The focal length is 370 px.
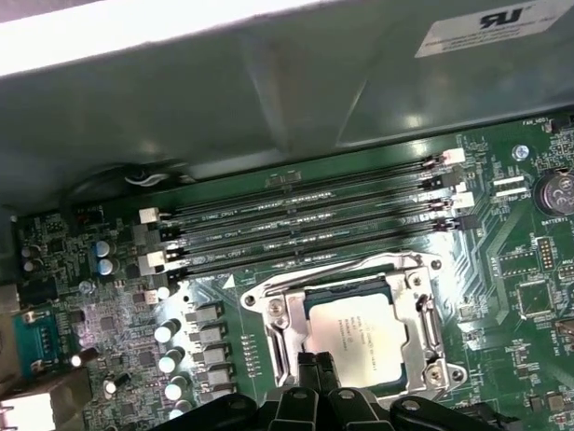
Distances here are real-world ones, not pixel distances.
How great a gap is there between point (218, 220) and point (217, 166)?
0.027 meters

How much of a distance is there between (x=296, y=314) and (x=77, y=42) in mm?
143

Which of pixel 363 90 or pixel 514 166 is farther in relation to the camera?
pixel 514 166

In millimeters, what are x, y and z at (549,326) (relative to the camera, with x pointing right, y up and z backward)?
(130, -55, -179)

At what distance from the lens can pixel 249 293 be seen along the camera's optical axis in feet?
0.604

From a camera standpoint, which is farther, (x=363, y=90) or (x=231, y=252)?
(x=231, y=252)

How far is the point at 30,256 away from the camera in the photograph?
18.6cm

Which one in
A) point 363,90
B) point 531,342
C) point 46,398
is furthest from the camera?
point 531,342

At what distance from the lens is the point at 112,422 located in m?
0.186

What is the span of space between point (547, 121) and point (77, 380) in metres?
0.265

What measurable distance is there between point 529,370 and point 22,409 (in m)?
0.236

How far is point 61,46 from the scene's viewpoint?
65mm

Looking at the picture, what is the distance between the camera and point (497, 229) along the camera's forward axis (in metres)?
0.181

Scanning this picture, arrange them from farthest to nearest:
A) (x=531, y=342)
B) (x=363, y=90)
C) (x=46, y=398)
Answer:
(x=531, y=342), (x=46, y=398), (x=363, y=90)

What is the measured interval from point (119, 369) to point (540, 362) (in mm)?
211

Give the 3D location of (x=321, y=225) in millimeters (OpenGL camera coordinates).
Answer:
(17, -5, -183)

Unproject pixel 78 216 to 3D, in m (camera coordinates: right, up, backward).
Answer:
(-0.106, -0.001, -0.187)

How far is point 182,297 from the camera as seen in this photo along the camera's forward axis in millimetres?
186

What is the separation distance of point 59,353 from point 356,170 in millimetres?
177

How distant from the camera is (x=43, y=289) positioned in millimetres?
180

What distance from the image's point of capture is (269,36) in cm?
6.8

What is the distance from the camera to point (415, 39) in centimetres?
7.8

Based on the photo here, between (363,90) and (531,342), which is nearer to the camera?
(363,90)
